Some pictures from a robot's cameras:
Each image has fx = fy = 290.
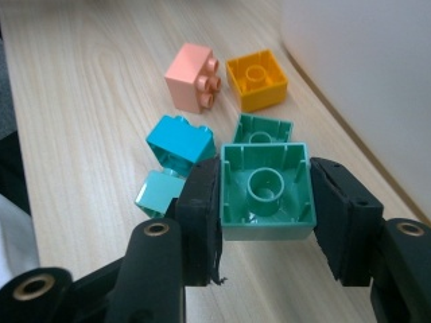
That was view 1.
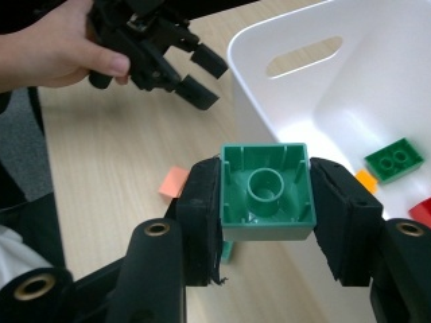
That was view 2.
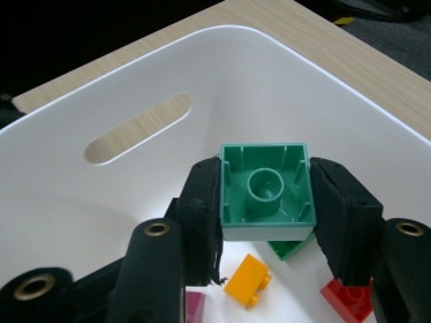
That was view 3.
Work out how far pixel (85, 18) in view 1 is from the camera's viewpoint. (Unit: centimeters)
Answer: 26.6 centimeters
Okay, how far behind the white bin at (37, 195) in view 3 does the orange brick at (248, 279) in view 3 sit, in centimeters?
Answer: 2.8 centimeters
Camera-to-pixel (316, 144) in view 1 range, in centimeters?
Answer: 18.2 centimeters
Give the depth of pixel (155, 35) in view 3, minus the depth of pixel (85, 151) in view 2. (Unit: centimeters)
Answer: 8.9 centimeters
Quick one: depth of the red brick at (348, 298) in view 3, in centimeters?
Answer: 19.8 centimeters
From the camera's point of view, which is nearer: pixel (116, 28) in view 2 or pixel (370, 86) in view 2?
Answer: pixel (116, 28) in view 2
